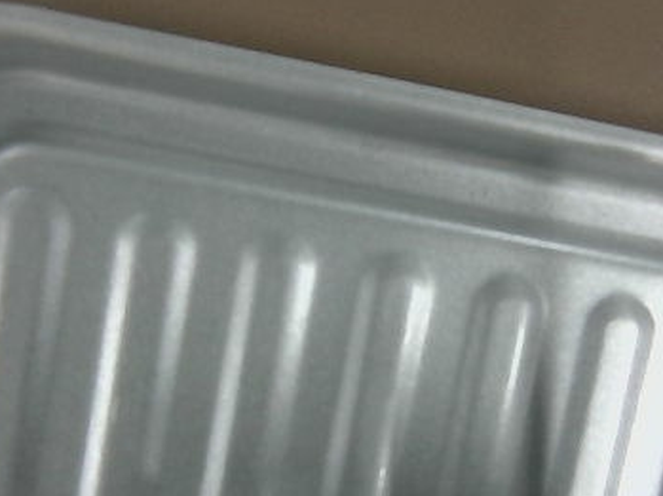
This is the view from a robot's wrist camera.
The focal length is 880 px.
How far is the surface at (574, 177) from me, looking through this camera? 15.0 cm
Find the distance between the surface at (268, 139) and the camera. 14.8 cm
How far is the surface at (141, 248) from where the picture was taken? 14.9 cm
